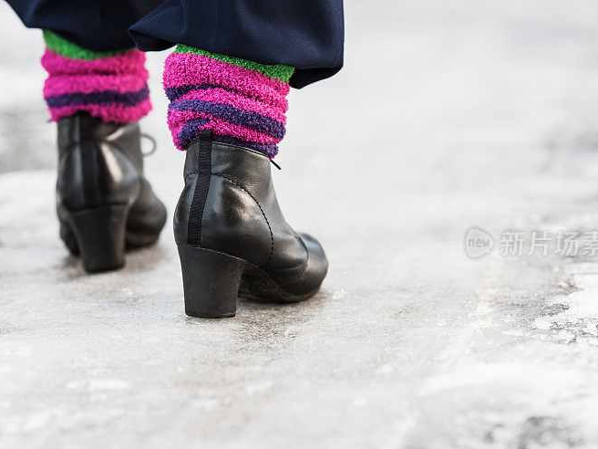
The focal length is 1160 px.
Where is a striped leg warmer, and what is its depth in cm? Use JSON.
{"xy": [226, 99], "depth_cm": 104.4}
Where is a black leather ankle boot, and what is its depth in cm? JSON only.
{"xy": [238, 234], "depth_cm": 106.6}
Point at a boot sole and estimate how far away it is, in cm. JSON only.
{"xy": [224, 283], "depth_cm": 107.8}
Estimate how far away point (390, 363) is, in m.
0.98
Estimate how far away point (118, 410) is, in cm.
91.2
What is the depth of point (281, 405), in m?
0.92
